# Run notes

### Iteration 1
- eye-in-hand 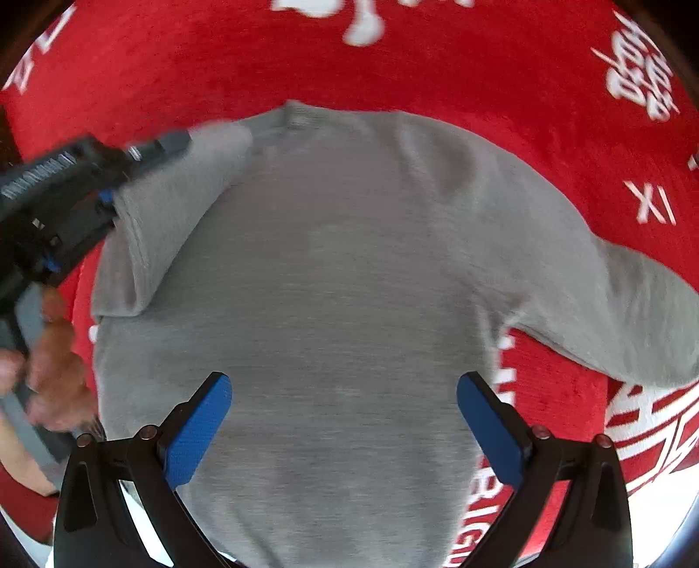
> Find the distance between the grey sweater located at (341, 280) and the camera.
Approximately 17.0 centimeters.

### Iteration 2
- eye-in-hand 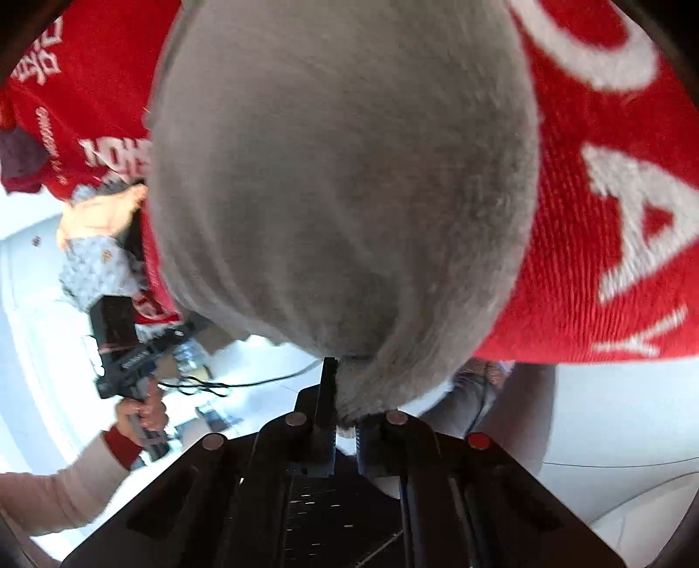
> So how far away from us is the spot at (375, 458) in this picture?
Approximately 7.2 centimeters.
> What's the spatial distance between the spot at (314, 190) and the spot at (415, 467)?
Approximately 8.6 centimeters.
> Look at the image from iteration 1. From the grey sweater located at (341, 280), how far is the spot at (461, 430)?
Approximately 12.1 centimeters.
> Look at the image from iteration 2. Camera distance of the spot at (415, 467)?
Approximately 5.7 centimeters.

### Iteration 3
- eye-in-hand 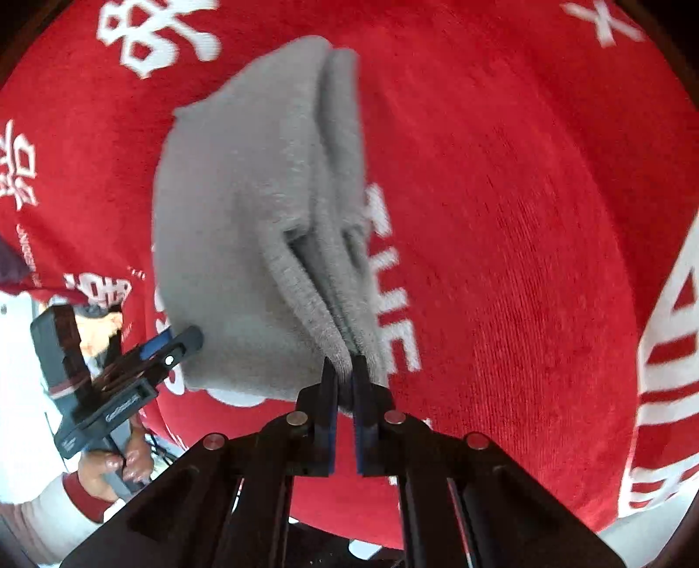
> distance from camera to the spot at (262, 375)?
Approximately 17.0 centimeters.
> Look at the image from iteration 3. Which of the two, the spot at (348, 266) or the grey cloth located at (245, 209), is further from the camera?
The grey cloth located at (245, 209).
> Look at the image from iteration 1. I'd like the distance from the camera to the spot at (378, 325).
Approximately 16.1 centimeters.
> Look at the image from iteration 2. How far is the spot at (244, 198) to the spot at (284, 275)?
Approximately 3.7 centimeters.
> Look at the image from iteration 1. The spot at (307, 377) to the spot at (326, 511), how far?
Approximately 9.7 centimeters.
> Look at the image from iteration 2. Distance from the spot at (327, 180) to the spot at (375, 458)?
Approximately 8.7 centimeters.
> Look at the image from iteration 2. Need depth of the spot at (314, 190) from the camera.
Approximately 8.2 centimeters.
